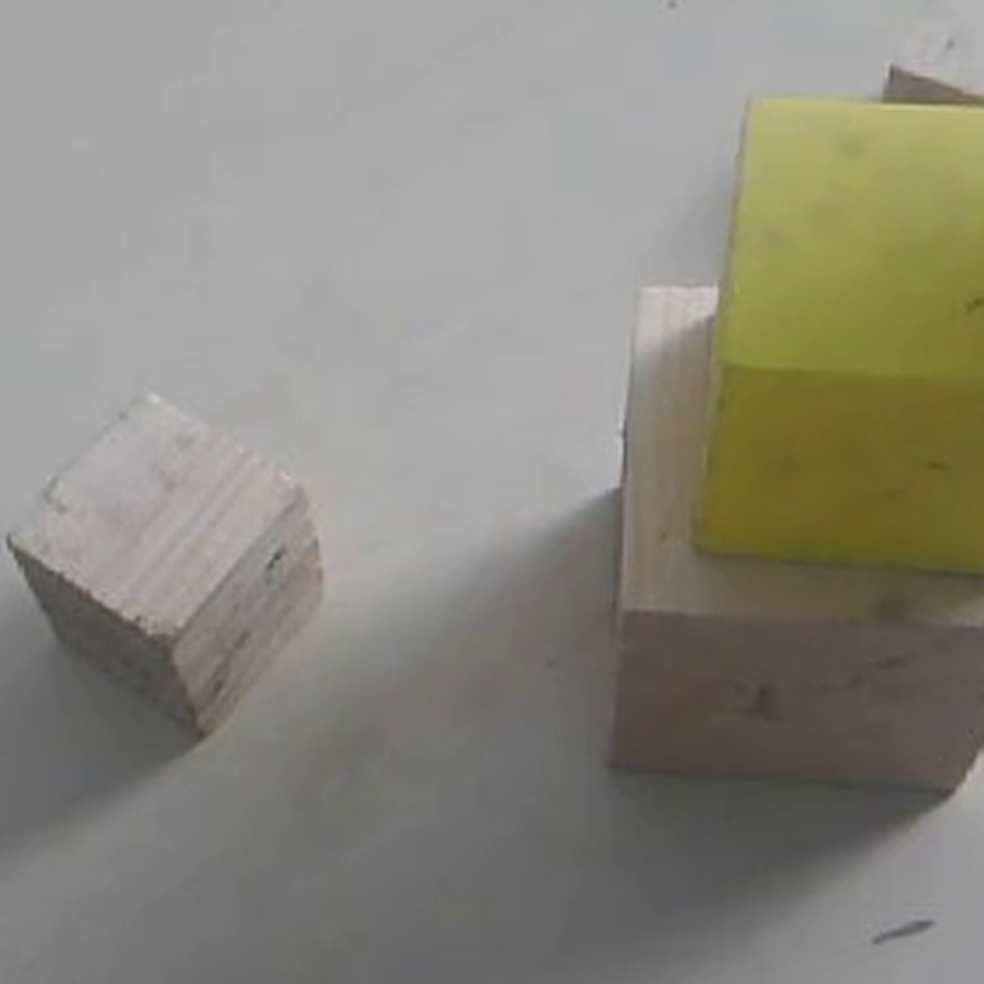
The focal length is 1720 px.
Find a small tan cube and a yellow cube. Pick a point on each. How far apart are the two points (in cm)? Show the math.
Small tan cube: pixel (173, 562), depth ≈ 38.2 cm
Yellow cube: pixel (912, 351), depth ≈ 28.0 cm
Difference across the image ≈ 13.4 cm
Depth difference = 38.2 - 28.0 = 10.2 cm
Total distance = sqrt(difference across the image^2 + depth difference^2) = sqrt(13.4^2 + 10.2^2) = 16.8 cm
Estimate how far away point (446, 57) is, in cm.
50.7
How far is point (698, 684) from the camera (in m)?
0.357
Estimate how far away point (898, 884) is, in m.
0.385
